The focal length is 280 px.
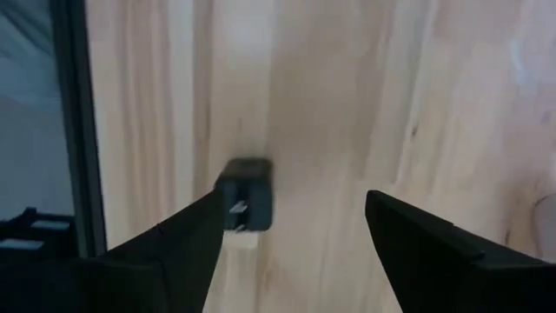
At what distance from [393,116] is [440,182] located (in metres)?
0.056

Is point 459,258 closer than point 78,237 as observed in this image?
Yes

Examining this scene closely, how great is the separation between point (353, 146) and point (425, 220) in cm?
10.6

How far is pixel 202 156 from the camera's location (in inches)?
7.30

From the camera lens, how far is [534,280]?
0.046 m

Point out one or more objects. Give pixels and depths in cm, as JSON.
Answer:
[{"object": "small black charger block", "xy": [246, 206], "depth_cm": 15.2}]

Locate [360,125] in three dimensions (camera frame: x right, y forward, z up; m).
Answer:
(0.053, 0.177, 0.019)

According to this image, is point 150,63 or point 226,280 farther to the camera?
point 226,280

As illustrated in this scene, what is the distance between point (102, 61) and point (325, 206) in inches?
6.64

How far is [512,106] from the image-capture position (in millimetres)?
171

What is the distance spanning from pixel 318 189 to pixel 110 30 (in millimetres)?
161

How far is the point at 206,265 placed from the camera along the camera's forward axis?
0.084 meters

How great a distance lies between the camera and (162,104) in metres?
0.177

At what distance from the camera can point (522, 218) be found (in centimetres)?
19.1

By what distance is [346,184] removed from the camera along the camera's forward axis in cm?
18.8

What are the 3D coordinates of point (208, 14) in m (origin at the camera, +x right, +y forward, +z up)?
(-0.039, 0.162, 0.081)

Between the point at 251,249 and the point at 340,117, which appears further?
the point at 251,249

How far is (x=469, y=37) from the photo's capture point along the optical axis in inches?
6.35
